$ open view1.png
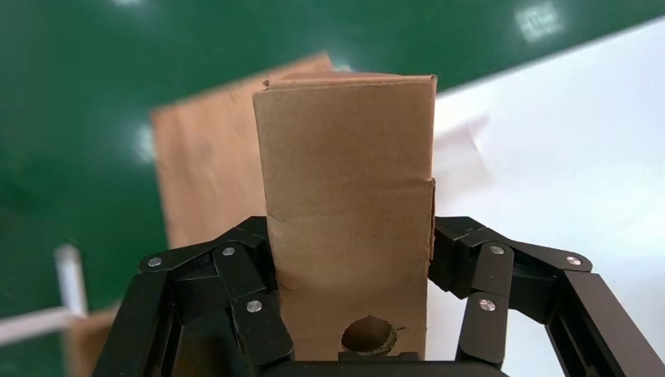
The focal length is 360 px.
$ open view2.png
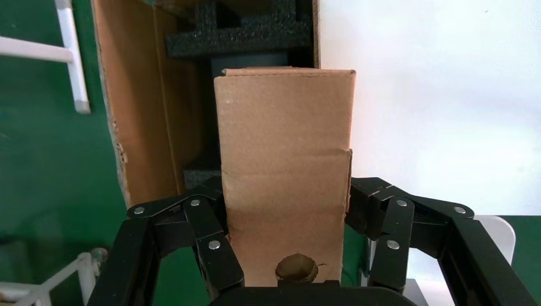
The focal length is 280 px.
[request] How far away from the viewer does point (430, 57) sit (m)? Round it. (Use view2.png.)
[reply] approximately 0.47m
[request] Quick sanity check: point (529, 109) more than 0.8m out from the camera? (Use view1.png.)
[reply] no
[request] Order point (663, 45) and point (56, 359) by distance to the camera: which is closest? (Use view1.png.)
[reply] point (663, 45)
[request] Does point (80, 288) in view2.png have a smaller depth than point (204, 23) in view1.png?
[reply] no
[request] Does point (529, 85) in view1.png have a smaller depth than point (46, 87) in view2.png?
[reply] yes
